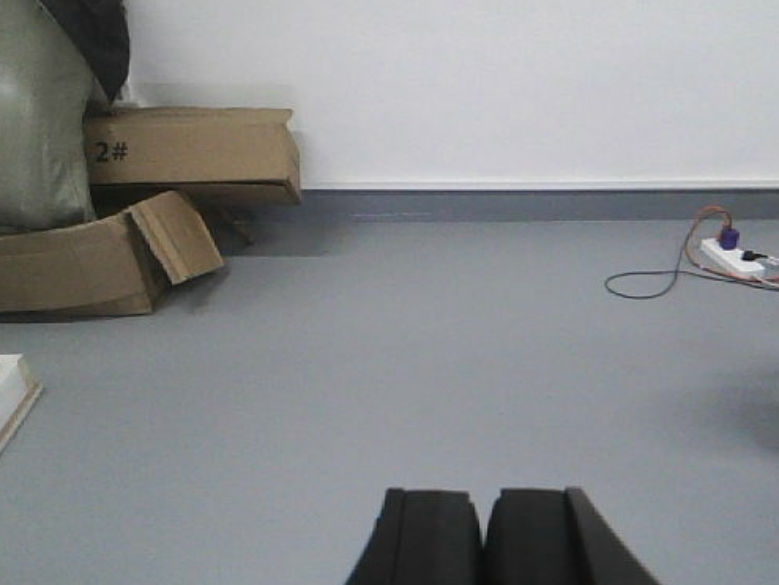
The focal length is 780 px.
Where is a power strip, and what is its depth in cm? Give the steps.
Location: (730, 260)
Edges: (701, 246), (763, 273)
Size in the image = √((763 - 701)² + (273 - 246)²) = 68 px
True size ≈ 20.3 cm
Distance = focal length × true size / size in the image = 780 × 20.3 / 68 = 232.9 cm
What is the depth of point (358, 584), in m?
0.105
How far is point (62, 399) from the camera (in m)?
1.658
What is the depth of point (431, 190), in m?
2.430
